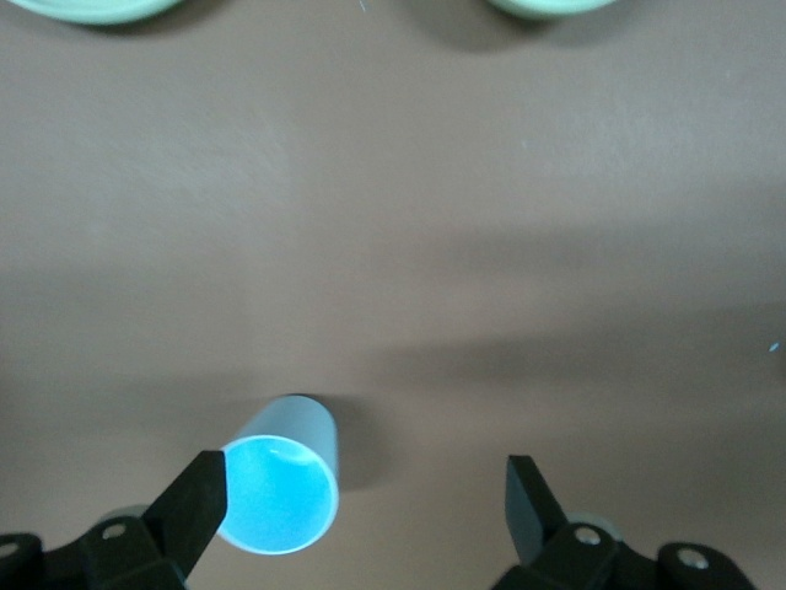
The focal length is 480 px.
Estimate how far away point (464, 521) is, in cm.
37.6
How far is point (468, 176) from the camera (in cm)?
32.5
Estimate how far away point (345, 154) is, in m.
0.318
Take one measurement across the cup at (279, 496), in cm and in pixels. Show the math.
Real size ≈ 10.0 cm
Endpoints: (276, 554), (286, 395)
Apparent size = √((286 − 276)² + (554 − 395)²) = 159 px
